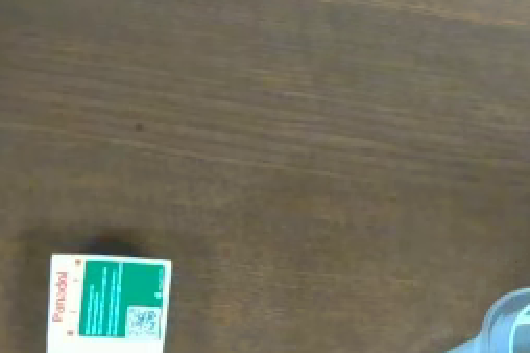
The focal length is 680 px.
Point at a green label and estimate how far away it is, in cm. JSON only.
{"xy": [122, 285], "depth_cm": 28.7}
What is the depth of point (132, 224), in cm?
32.7
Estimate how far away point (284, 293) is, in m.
0.328
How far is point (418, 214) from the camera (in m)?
0.349
